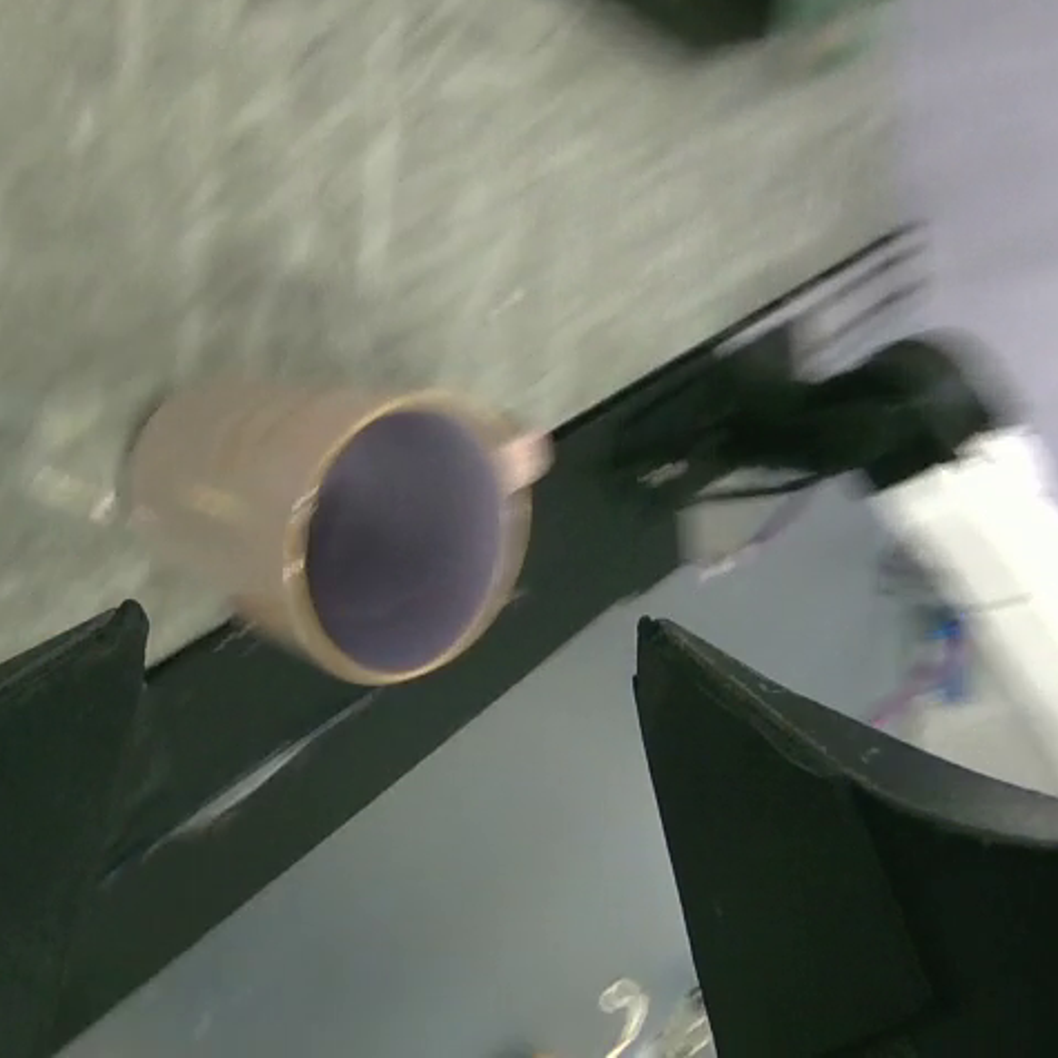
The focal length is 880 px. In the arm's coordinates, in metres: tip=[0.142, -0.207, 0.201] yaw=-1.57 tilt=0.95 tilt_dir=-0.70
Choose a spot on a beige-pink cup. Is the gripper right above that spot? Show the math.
Beige-pink cup: at (359, 517)
Spot straight below the gripper: (21, 485)
Offset right in the image ≈ 0.095 m
Offset up in the image ≈ -0.013 m
Image right, in the arm's axes = (cos(yaw), sin(yaw)) = (cos(-1.57), sin(-1.57)) = (0.001, -1.000)
Image up, in the arm's axes = (-sin(yaw), cos(yaw)) = (1.000, 0.001)
Move = offset right * image right + offset up * image up = 0.095 * (0.001, -1.000) + (-0.013) * (1.000, 0.001) = (-0.013, -0.095) m
Target = tip + move = (0.142, -0.207) + (-0.013, -0.095) = (0.129, -0.302) m
Length of the move = sqrt((-0.013)^2 + (-0.095)^2) = 0.096 m
Lined up (within 0.02 m)? 0.096 >= 0.02, so no
